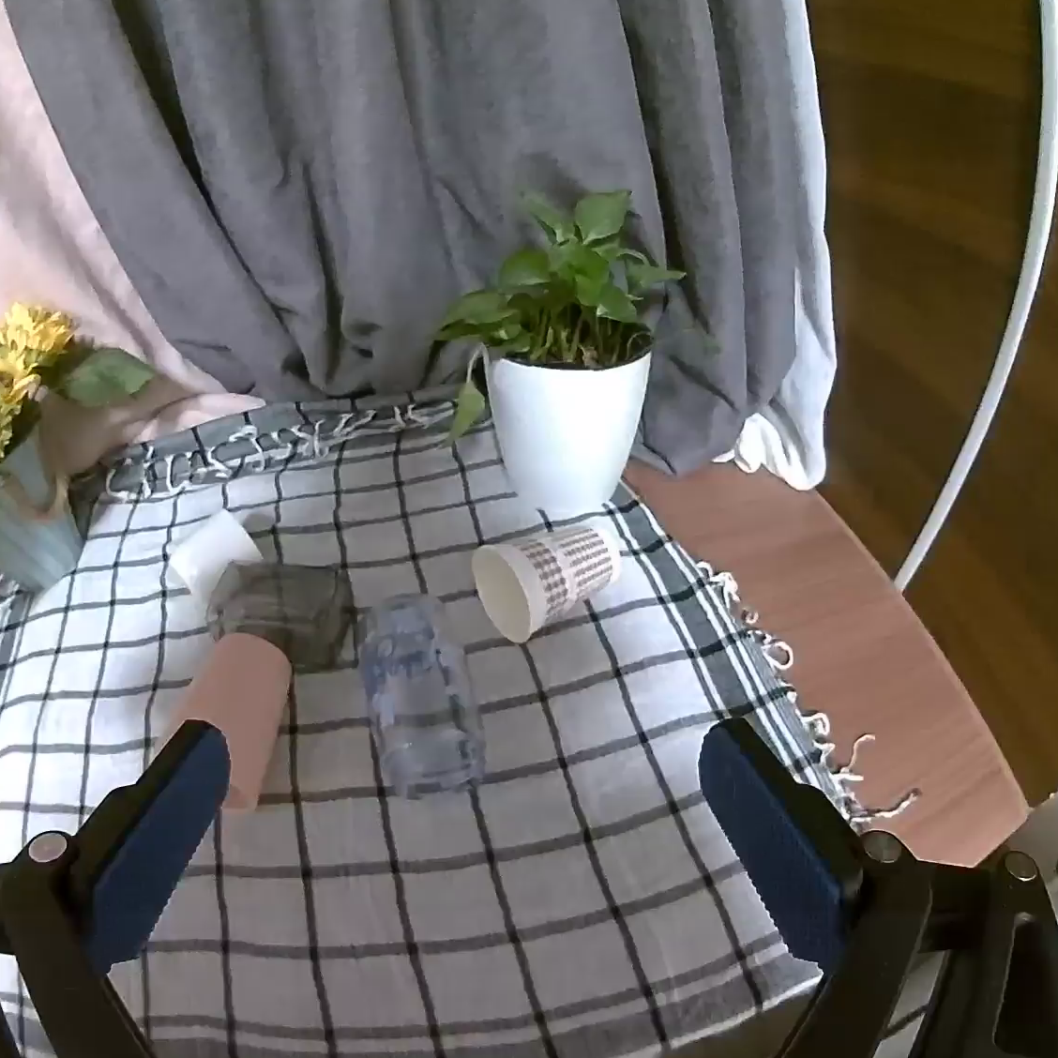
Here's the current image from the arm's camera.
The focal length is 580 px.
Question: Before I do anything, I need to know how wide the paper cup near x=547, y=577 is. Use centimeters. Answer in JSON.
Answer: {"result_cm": 6.1}

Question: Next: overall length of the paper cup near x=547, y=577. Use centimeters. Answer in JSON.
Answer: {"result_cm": 10.8}

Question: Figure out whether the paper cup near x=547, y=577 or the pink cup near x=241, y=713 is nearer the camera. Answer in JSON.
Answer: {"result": "pink cup"}

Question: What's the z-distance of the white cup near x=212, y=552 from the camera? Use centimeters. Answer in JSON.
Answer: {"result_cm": 43.6}

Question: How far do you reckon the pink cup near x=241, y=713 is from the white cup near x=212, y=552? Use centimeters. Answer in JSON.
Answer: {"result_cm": 15.8}

